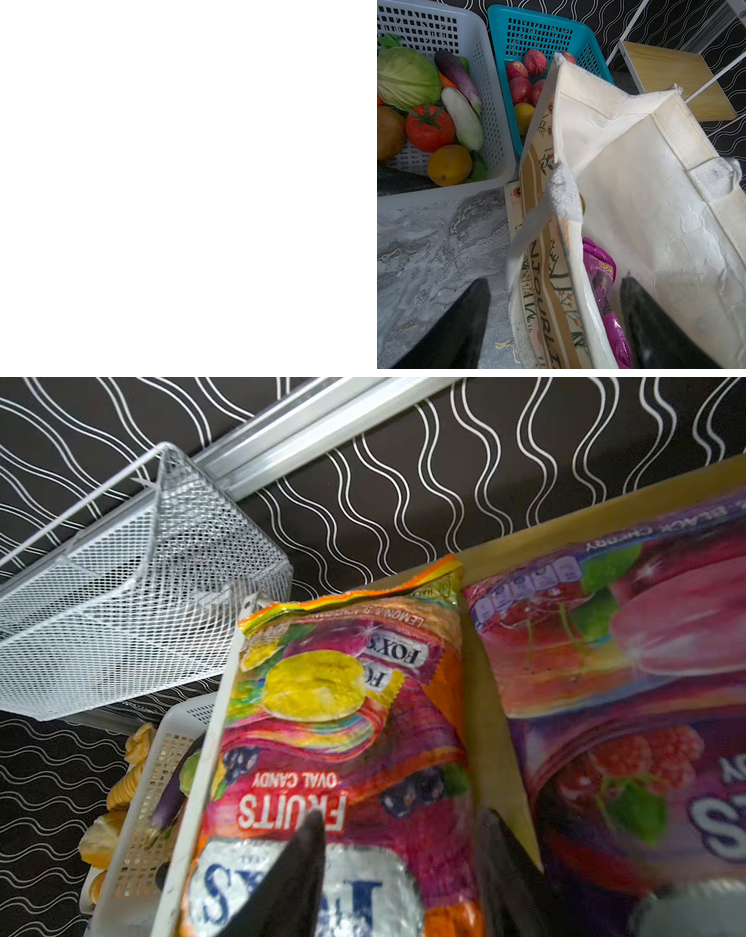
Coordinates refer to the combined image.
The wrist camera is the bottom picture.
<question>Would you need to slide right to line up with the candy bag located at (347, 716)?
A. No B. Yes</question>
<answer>A. No</answer>
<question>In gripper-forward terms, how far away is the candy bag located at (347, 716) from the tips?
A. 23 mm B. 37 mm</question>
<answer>B. 37 mm</answer>
